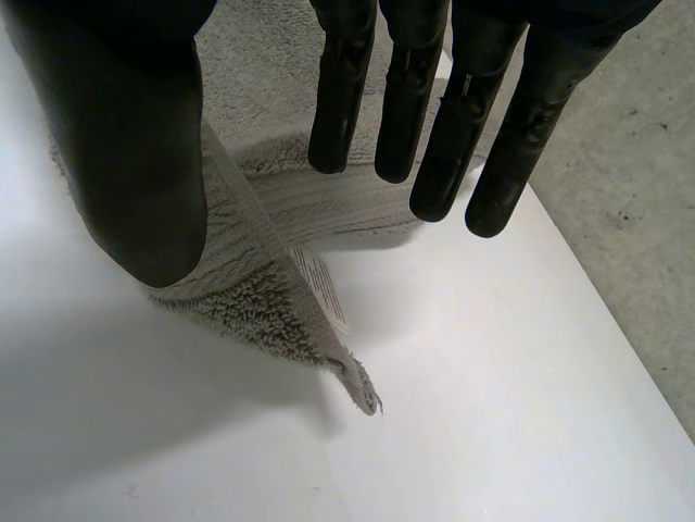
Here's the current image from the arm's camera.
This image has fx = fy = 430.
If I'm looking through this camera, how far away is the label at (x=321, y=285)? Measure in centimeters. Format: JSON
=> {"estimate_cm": 21.2}
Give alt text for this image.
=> A black robot hand above a grey towel on a white table.
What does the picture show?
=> Black robotic fingers hang over a crumpled grey towel on a white surface, with a speckled grey floor to the right.
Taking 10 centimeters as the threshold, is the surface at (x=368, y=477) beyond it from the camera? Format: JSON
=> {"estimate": true}
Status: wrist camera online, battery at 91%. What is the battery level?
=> The battery is at 91%.
